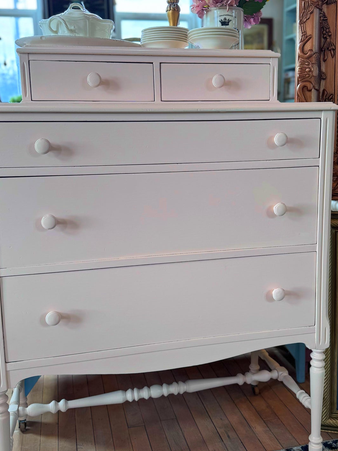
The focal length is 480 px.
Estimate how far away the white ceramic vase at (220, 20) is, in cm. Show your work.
Endpoints: (231, 6), (232, 49)
Physical span: about 12.3 cm
Apparent span = sqrt((232 - 231)^2 + (49 - 6)^2) = 43 px
Depth = focal length * physical span / apparent span = 480 * 12.3 / 43 = 137.3 cm
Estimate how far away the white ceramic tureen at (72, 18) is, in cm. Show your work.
Endpoints: (39, 22), (114, 25)
Physical span: about 19.8 cm
Apparent span = sqrt((114 - 39)^2 + (25 - 22)^2) = 75 px
Depth = focal length * physical span / apparent span = 480 * 19.8 / 75 = 126.7 cm
